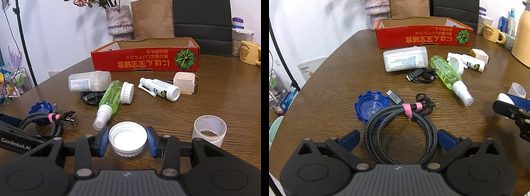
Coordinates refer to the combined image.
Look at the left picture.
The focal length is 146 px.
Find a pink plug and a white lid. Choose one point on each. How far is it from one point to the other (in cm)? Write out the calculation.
Pink plug: at (185, 82), depth ≈ 26.9 cm
White lid: at (127, 93), depth ≈ 25.7 cm
Offset across the image ≈ 11.6 cm
Depth offset = 26.9 − 25.7 = 1.2 cm
Distance = √(offset across the image² + depth offset²) = √(11.6² + 1.2²) = 11.7 cm
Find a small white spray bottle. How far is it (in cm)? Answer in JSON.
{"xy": [160, 89], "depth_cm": 27.0}
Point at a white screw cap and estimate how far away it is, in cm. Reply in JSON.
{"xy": [127, 137], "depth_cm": 13.1}
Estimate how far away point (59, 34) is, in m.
1.006
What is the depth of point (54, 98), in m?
0.355
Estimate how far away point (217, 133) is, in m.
0.166
